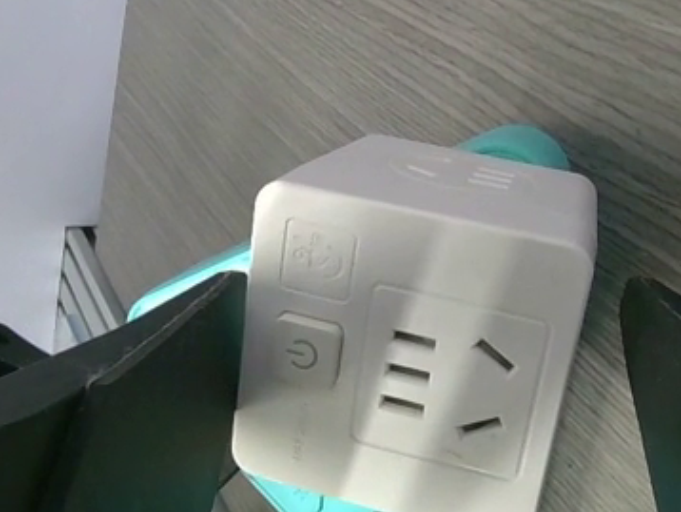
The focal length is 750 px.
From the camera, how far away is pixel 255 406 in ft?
0.461

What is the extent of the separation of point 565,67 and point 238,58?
0.202 m

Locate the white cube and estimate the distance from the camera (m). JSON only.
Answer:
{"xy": [417, 360], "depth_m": 0.127}

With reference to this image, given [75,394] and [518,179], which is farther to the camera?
[518,179]

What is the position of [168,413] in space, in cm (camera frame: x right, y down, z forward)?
(-2.4, 2.3, 11.4)

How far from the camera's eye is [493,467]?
129 millimetres

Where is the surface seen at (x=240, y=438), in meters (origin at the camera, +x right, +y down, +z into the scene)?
(-0.018, 0.034, 0.144)

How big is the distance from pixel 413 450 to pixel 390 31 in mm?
168

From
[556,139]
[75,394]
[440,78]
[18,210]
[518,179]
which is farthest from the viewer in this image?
[18,210]

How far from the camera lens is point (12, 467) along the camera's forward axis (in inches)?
3.01

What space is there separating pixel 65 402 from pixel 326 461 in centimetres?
6.1

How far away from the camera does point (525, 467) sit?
5.02 inches

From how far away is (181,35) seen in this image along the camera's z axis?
41.4 cm

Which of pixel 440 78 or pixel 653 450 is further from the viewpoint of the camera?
pixel 440 78

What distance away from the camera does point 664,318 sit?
11.8cm

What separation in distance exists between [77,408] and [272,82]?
0.855 feet

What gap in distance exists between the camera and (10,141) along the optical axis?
55.6 cm

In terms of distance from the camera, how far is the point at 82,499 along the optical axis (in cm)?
9.0
